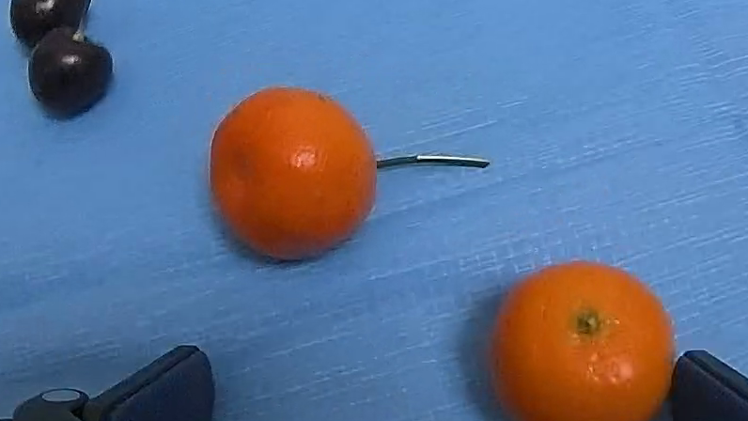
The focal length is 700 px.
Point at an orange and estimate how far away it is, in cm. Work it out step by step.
Pixel: (584, 346)
Opposite edges: (490, 354), (674, 354)
Size in the image = 674 - 490 = 184 px
Physical size ≈ 3.6 cm
Distance from the camera = focal length * physical size / size in the image = 700 * 3.6 / 184 = 13.7 cm
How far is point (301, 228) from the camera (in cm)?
14.8
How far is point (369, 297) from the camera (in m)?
0.157
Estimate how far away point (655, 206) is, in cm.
17.0
